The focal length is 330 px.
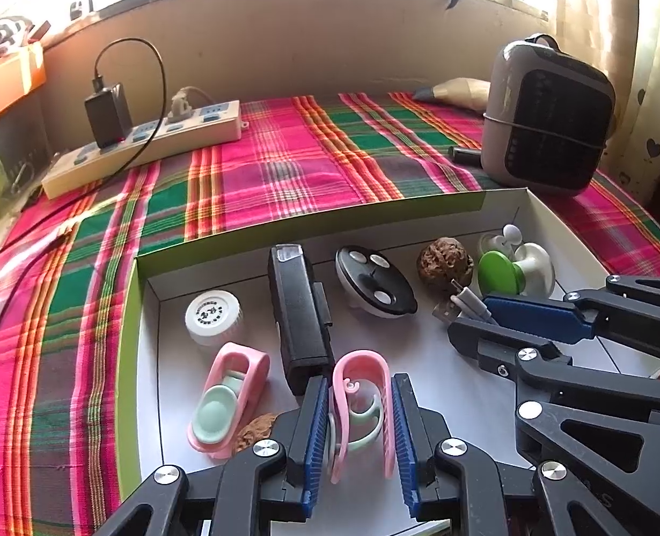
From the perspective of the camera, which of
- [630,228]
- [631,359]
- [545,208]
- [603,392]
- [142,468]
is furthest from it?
[630,228]

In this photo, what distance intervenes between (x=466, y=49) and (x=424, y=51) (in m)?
0.082

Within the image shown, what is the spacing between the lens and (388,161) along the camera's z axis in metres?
0.274

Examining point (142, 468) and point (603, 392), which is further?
point (142, 468)

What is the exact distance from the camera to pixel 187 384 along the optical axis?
0.442 feet

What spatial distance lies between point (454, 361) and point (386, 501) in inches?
2.81

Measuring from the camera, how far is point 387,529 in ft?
0.300

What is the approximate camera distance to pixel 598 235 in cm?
21.8

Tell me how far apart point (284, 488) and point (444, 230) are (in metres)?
0.170

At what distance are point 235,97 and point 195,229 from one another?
0.349 metres

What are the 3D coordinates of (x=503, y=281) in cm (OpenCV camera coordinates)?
(8.7, 0.5, 15.0)

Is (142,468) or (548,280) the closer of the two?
(142,468)

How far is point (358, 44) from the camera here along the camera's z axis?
0.441 metres

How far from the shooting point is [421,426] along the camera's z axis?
0.081 metres

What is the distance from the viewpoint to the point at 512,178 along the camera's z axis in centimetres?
24.0

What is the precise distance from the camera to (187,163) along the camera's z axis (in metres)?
0.287

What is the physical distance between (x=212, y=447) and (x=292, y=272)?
8.0cm

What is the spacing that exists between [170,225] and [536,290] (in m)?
0.235

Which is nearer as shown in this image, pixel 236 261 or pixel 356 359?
pixel 356 359

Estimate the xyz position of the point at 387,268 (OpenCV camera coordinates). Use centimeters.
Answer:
(2.8, 0.0, 16.4)

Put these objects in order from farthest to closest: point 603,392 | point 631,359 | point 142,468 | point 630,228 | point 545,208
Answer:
point 630,228
point 545,208
point 631,359
point 142,468
point 603,392

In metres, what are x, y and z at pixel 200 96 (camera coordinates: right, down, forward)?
(-0.202, -0.266, 0.434)

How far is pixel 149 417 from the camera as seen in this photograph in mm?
114
